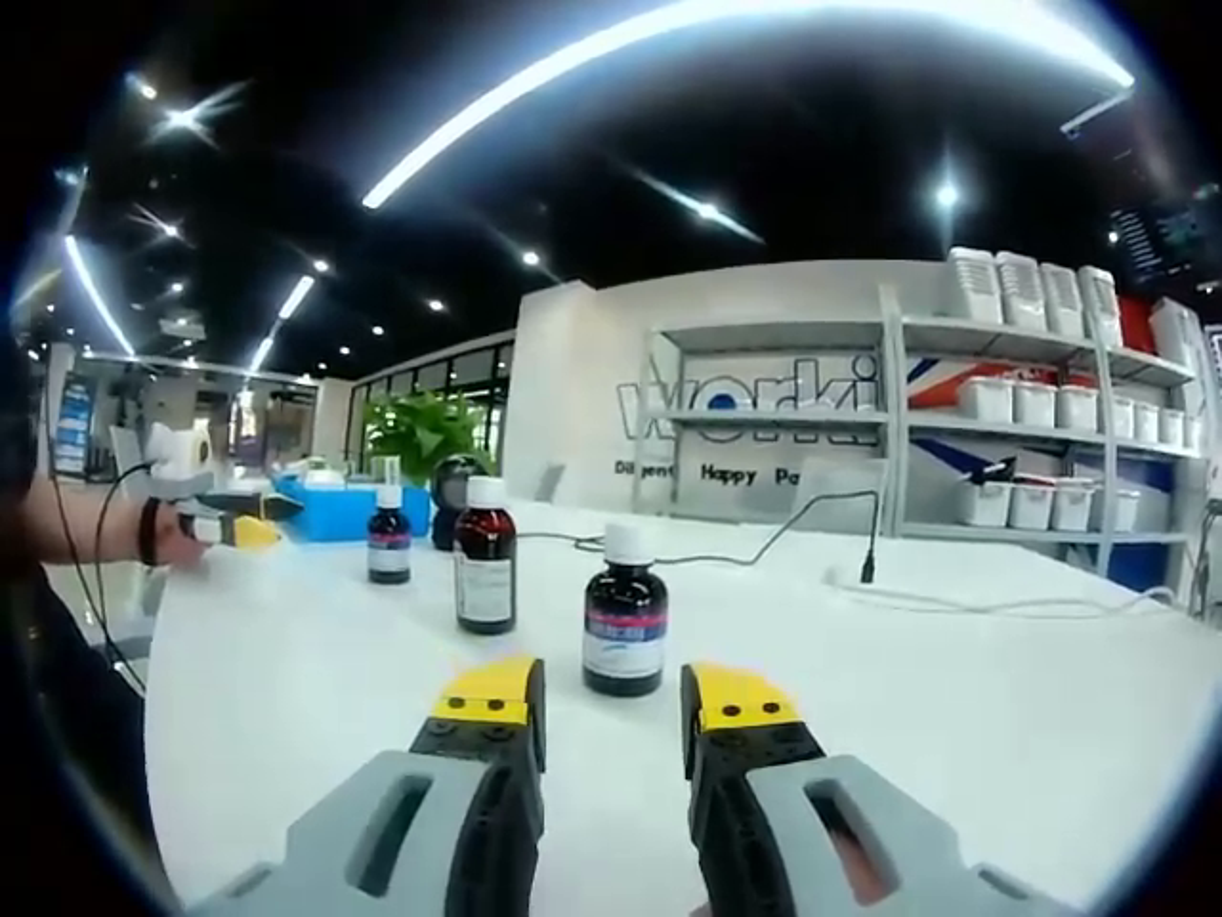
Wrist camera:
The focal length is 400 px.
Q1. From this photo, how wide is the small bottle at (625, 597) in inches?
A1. 1.7 inches.

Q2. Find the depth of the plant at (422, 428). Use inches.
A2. 32.4 inches.

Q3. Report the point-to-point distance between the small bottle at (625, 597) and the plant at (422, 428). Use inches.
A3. 31.1 inches.

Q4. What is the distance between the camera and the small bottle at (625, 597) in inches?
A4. 8.0 inches.

